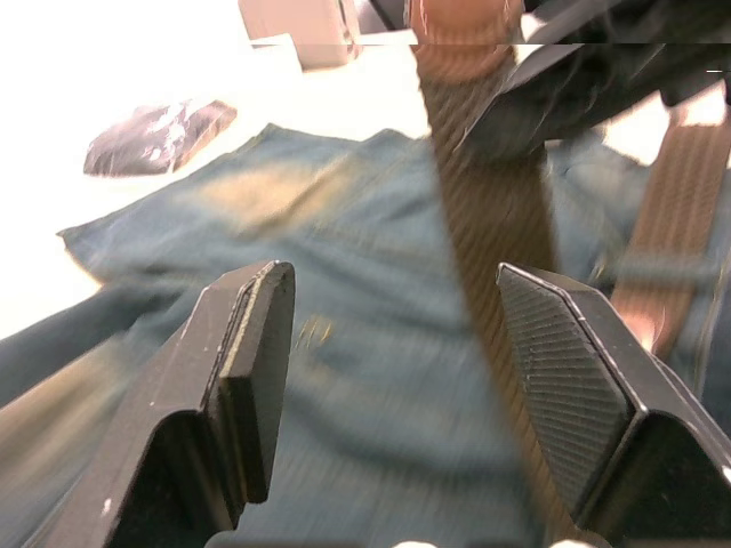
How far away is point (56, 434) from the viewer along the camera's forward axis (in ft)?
0.721

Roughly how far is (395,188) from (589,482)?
32.3 cm

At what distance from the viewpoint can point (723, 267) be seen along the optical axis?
21.4cm

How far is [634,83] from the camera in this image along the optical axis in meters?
0.104

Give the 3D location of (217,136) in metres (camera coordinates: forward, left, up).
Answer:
(0.566, 0.188, 0.175)

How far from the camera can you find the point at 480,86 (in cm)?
13.5

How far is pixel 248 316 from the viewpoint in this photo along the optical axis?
72mm

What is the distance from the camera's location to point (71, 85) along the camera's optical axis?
532mm

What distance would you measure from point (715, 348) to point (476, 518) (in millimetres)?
130

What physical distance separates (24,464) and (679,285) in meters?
0.322

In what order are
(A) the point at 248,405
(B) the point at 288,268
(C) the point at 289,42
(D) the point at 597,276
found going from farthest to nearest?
(C) the point at 289,42 → (D) the point at 597,276 → (B) the point at 288,268 → (A) the point at 248,405

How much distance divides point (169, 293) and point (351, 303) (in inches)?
4.63

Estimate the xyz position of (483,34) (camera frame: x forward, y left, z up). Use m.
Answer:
(0.130, -0.035, 0.070)

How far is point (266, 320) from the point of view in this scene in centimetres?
7.3

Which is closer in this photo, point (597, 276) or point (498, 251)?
point (498, 251)

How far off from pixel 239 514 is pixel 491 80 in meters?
0.127

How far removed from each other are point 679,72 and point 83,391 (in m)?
0.282

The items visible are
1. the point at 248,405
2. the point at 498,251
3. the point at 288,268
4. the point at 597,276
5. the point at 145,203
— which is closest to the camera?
the point at 248,405

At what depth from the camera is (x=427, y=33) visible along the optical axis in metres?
0.140

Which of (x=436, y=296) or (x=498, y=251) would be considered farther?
(x=436, y=296)

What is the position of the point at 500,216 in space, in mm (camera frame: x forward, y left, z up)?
(145, -44, 19)

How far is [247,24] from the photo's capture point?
2.428 feet
